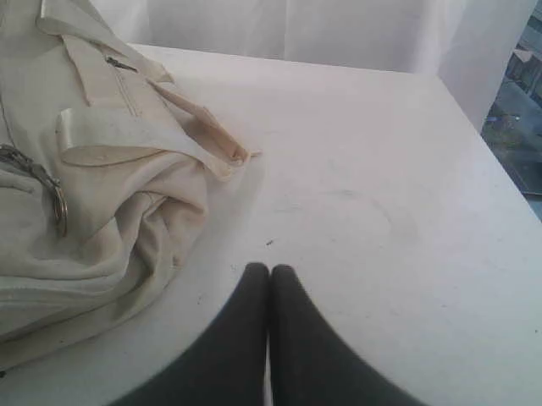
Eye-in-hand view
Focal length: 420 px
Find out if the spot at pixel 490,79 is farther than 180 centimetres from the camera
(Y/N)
N.

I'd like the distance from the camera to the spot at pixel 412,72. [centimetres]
80 centimetres.

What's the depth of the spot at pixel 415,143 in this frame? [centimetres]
53 centimetres.

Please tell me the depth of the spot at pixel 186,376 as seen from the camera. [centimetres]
7 centimetres.

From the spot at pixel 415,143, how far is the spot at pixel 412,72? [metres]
0.33 metres.

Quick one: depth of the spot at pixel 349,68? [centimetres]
73 centimetres.

